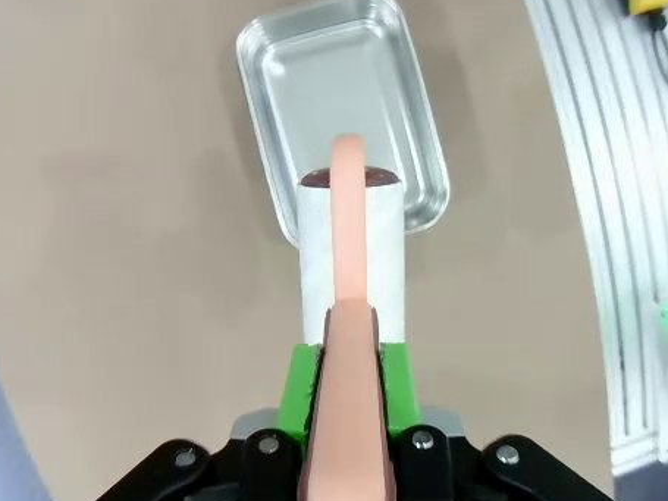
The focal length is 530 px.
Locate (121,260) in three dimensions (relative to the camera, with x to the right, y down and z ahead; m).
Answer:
(-0.190, 0.010, 0.451)

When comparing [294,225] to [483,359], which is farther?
[483,359]

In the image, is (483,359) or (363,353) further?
(483,359)

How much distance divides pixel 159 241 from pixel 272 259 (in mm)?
101

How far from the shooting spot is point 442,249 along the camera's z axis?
0.441 m

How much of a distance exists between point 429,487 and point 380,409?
0.091ft

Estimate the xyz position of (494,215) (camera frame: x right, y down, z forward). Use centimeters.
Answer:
(13.5, -2.9, 43.6)

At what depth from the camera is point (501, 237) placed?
1.438ft

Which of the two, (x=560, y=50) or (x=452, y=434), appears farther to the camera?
(x=560, y=50)

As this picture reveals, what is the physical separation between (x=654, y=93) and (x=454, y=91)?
1.062 feet

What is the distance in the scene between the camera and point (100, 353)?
1.523 ft

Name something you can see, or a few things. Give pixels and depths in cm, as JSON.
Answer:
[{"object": "roller", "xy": [345, 250], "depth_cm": 16.4}, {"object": "steel pan", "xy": [314, 52], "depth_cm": 42.0}]

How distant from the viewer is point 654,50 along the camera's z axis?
545mm

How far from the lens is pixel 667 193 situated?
0.568 metres

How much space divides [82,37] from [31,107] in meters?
0.082

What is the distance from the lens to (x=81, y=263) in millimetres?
453

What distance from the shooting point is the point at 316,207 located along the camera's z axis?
0.609 ft

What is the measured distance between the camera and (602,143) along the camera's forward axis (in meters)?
0.564
